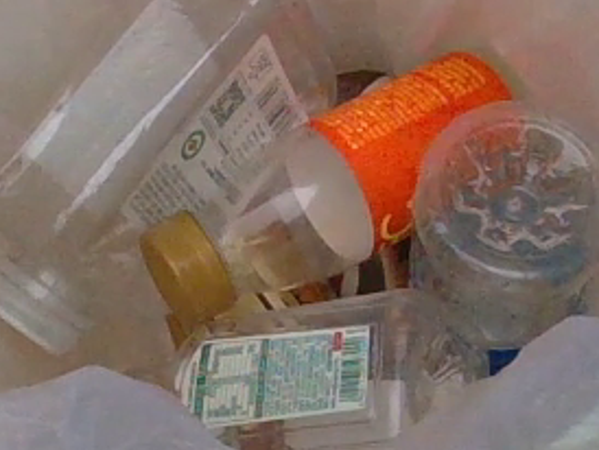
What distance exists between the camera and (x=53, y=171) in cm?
31.4

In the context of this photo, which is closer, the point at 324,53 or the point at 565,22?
the point at 565,22

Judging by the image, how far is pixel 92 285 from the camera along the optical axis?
1.044 feet

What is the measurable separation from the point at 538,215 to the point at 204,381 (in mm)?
122

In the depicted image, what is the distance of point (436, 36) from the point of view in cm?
33.5

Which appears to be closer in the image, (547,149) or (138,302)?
(547,149)

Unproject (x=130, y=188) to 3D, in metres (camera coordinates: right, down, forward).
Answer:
(-0.062, -0.013, 0.312)

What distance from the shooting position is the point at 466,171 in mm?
270

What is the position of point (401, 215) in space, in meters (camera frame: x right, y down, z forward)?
(0.036, -0.003, 0.307)

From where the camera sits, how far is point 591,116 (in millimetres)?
259

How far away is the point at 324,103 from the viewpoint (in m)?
0.38

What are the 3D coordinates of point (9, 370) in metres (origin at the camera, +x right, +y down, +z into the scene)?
(-0.106, 0.053, 0.306)

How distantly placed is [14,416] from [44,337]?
0.20 metres

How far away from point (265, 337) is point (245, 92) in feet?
0.34

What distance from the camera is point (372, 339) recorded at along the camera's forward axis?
0.27 m

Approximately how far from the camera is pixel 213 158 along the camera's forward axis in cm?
33.5

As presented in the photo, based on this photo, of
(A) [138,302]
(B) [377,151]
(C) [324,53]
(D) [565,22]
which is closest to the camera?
(D) [565,22]

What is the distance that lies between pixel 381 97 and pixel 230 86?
57 millimetres

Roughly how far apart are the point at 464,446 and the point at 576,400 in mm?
14

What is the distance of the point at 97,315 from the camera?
1.070 ft

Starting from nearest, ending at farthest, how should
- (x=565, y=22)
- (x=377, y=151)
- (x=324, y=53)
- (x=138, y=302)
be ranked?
(x=565, y=22) → (x=377, y=151) → (x=138, y=302) → (x=324, y=53)

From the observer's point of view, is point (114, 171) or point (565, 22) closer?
point (565, 22)

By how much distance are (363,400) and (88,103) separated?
152 mm
